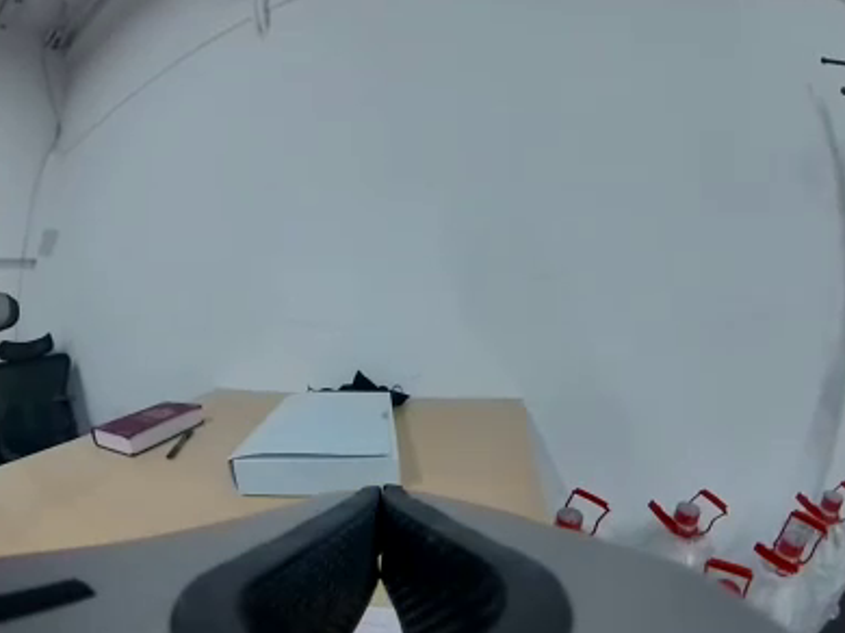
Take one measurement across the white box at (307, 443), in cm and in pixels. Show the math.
Real span ≈ 23.8 cm
Edges: (235, 451), (395, 435)
Span in pixels = √((395 - 235)² + (451 - 435)²) = 161 px
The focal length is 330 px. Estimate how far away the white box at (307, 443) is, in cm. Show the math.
Depth = focal length · real span / span in pixels = 330 · 23.8 / 161 = 48.8 cm
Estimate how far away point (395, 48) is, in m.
0.758
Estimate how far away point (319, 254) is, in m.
0.897
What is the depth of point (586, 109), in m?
0.641
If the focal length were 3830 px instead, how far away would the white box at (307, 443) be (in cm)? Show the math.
Depth = focal length · real span / span in pixels = 3830 · 23.8 / 161 = 566.2 cm
